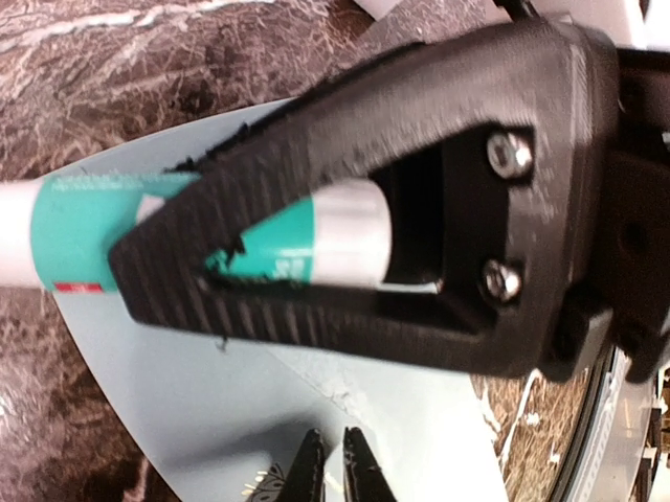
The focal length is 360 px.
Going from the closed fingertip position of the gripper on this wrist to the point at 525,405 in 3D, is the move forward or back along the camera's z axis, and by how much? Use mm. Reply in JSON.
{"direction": "forward", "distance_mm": 73}

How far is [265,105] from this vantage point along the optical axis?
106mm

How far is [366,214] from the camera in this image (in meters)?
0.063

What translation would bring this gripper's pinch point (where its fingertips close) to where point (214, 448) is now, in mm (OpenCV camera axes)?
(-31, -4, -12)

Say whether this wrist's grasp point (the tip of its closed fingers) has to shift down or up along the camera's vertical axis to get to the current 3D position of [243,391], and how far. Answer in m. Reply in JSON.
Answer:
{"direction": "up", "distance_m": 0.018}

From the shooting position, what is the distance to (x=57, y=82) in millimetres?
71

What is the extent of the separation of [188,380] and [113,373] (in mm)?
19

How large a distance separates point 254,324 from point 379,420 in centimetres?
7.6

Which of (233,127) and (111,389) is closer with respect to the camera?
(111,389)

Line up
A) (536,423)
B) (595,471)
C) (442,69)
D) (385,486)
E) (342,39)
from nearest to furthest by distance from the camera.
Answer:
(442,69) → (385,486) → (342,39) → (536,423) → (595,471)

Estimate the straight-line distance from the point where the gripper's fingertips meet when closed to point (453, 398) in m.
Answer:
0.065

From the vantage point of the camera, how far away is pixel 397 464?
0.376 feet

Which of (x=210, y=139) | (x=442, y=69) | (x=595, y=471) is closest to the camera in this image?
(x=442, y=69)

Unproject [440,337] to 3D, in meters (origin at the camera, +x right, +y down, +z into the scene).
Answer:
(0.020, 0.015, 0.058)

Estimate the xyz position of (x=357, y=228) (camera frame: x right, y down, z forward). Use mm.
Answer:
(5, -4, 63)

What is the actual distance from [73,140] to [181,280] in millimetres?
58

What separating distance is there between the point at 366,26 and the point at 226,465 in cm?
17.5

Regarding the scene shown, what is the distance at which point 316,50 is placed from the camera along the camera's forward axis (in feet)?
0.399

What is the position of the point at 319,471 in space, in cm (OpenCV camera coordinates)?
(-0.2, 5.3, 7.6)

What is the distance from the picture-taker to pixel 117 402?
2.79 inches

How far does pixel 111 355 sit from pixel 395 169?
76 millimetres

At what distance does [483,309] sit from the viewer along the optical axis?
59 millimetres

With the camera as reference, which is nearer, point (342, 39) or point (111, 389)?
point (111, 389)

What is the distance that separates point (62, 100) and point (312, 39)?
0.300 ft

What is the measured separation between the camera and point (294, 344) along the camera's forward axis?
59 millimetres

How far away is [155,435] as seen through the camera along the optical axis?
0.074m
